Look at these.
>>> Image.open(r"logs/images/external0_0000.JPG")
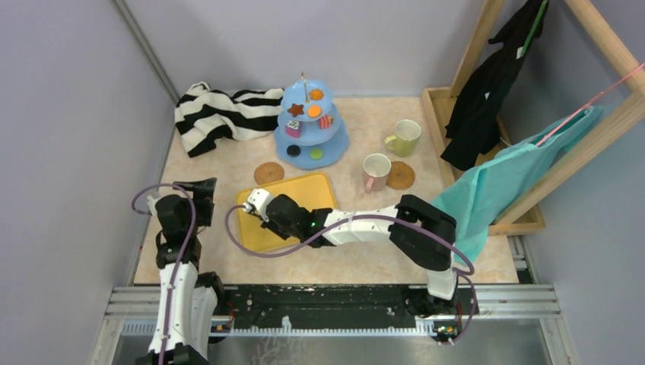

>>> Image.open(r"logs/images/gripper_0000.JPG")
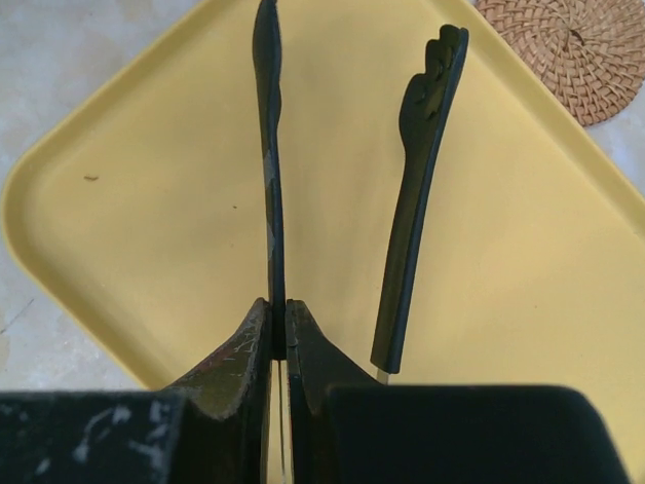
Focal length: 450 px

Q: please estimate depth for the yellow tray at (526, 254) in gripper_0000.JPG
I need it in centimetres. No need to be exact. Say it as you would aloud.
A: Twenty-two centimetres
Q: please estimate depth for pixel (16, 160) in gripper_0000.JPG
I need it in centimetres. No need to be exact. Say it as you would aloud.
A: Nineteen centimetres
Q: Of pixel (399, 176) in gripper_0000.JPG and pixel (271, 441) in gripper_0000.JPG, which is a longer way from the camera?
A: Pixel (399, 176) in gripper_0000.JPG
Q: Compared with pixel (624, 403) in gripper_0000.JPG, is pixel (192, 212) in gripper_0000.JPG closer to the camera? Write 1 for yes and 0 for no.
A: 1
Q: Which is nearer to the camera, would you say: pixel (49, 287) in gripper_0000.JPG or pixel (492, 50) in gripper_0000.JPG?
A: Pixel (49, 287) in gripper_0000.JPG
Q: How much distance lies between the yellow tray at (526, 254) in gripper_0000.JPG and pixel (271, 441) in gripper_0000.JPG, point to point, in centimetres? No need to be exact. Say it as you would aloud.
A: Nineteen centimetres
